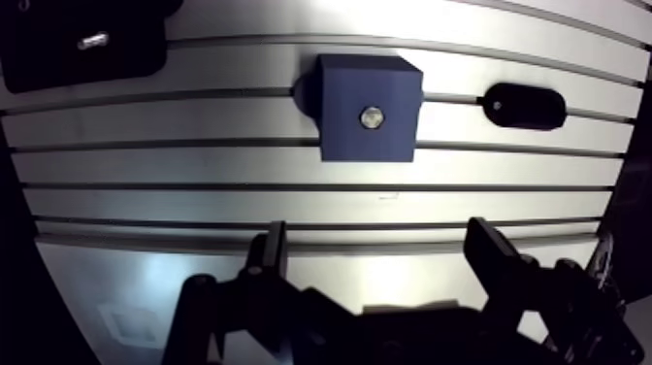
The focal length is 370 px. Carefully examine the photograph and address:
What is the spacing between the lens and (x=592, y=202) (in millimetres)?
401

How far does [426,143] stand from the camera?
1.205 ft

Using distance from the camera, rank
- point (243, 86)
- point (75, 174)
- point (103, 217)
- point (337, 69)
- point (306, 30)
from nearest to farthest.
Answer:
point (337, 69) < point (306, 30) < point (243, 86) < point (75, 174) < point (103, 217)

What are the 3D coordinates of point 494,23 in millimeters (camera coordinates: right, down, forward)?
(173, -154, 298)

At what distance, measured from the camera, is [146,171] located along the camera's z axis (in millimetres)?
371

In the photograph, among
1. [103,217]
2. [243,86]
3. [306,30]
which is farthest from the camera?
[103,217]

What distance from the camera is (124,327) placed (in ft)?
1.59

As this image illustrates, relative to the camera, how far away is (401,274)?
0.43 metres

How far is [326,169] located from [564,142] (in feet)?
0.92

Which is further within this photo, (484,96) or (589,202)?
(589,202)

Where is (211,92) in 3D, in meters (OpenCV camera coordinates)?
(-0.095, -0.089, 0.338)

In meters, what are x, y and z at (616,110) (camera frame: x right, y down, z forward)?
(0.373, -0.093, 0.336)

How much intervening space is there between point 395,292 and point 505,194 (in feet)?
0.60

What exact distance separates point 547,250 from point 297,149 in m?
0.36

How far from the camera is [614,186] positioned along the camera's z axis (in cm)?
39.5

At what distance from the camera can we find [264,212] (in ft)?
1.30

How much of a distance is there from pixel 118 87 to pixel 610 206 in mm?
649

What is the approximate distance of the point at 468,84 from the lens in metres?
0.33

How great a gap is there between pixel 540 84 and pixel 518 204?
147mm

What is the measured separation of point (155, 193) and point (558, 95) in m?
0.45

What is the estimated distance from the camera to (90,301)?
0.46 m

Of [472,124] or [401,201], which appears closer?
[472,124]

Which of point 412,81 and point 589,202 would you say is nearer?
point 412,81
